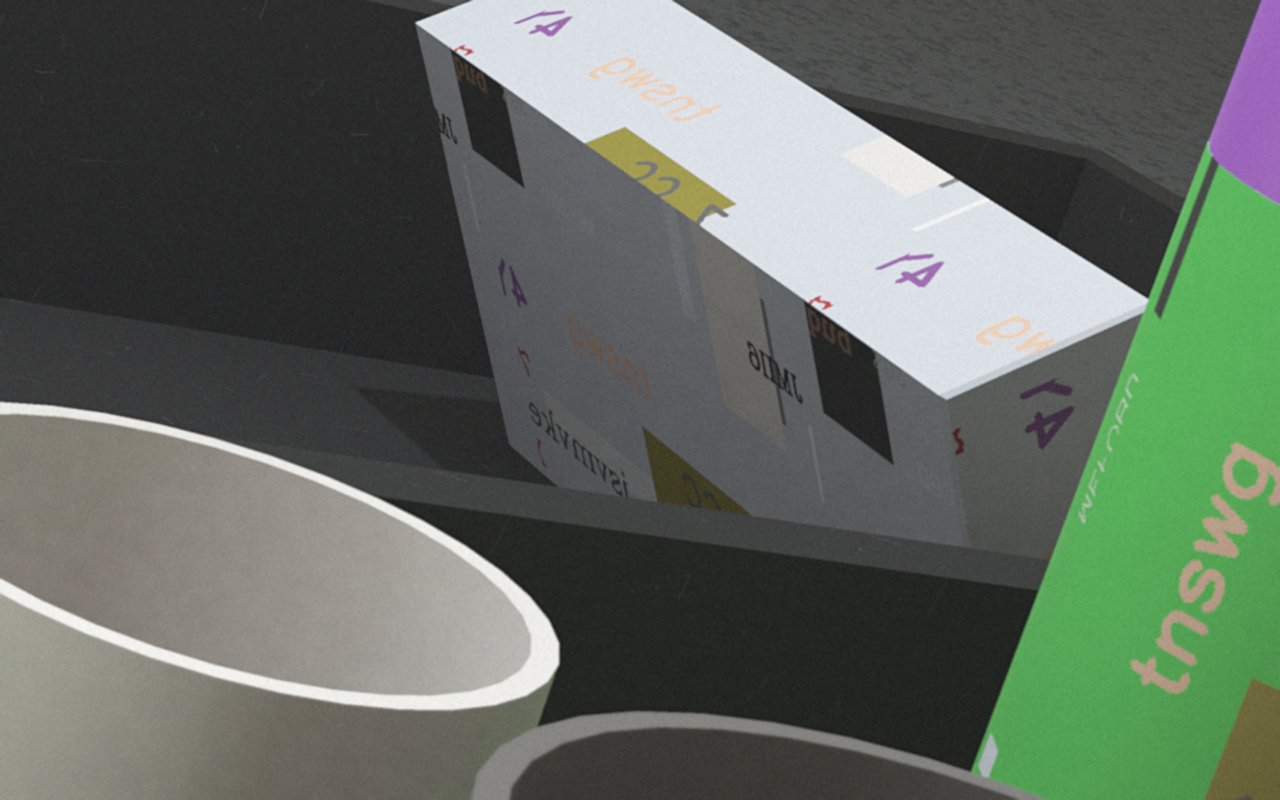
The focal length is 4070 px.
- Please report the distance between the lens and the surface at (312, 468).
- approximately 19 inches
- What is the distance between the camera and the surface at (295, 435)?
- approximately 30 inches
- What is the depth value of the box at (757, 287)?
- approximately 26 inches
